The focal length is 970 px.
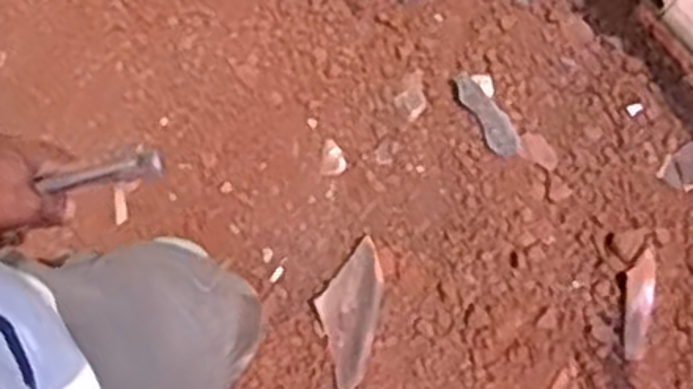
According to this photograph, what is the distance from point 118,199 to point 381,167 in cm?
40.1

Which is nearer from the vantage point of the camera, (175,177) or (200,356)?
(200,356)

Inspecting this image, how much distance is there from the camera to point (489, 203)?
4.871ft

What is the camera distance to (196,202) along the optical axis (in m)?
1.475

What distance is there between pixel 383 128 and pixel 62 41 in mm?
536

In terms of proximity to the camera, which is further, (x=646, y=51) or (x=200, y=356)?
(x=646, y=51)

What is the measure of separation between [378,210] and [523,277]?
23.8cm

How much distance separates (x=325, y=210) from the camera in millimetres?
1480

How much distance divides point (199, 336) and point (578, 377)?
800 millimetres

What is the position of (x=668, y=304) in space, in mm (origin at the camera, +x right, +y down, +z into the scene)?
(472, 161, 1441)

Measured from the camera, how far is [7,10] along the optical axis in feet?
5.108

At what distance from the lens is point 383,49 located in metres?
1.539

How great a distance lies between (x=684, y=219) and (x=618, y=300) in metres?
0.161

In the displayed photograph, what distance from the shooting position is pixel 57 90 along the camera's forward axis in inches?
60.42

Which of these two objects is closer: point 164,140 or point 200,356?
point 200,356

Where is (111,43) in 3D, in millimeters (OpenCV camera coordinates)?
(-378, -243, 1546)

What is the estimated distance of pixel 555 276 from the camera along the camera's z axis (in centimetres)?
145.6

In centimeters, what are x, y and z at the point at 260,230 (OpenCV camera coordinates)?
(-13.0, 5.4, 147.2)

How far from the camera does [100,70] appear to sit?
153.8 cm

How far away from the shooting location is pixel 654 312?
1.436 meters

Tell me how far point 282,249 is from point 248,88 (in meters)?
0.262
